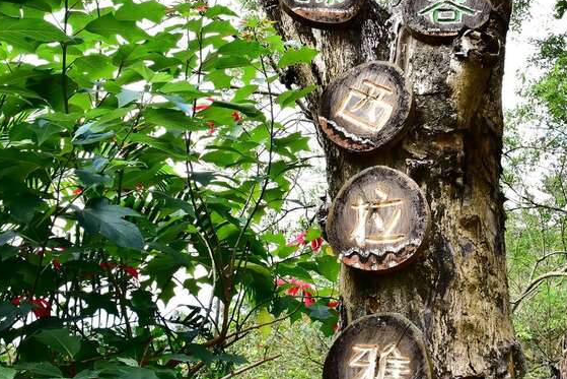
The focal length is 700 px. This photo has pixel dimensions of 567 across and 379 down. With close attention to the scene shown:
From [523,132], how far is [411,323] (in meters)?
5.62

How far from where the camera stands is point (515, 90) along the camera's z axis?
6815 mm

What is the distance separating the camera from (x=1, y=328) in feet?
3.64

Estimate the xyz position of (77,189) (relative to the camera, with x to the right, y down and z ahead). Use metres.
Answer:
(-0.36, 0.00, 1.29)

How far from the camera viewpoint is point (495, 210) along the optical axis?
6.03 ft

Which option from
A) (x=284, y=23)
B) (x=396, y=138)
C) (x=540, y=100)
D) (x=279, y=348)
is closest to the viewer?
(x=396, y=138)

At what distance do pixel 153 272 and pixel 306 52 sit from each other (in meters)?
0.54

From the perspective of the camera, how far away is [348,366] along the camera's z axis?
165 cm

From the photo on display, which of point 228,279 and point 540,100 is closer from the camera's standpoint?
point 228,279

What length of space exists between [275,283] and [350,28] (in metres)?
0.87

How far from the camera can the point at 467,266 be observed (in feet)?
5.59

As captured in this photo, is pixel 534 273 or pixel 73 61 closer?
pixel 73 61

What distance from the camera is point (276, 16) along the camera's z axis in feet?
7.16

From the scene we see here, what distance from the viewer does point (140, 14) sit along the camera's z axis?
1.11 metres

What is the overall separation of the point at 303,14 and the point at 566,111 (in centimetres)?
454

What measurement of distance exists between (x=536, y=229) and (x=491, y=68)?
17.7 ft

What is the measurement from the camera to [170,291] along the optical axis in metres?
1.50

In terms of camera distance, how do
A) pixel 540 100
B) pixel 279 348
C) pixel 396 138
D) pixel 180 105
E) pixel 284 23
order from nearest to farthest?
1. pixel 180 105
2. pixel 396 138
3. pixel 284 23
4. pixel 279 348
5. pixel 540 100

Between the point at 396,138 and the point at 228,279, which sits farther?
the point at 396,138

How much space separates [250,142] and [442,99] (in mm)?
678

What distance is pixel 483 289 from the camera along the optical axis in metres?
1.70

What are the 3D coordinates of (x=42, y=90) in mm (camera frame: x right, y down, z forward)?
(-388, -161, 1173)

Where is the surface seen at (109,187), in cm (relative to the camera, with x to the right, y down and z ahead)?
(-29, 0, 123)
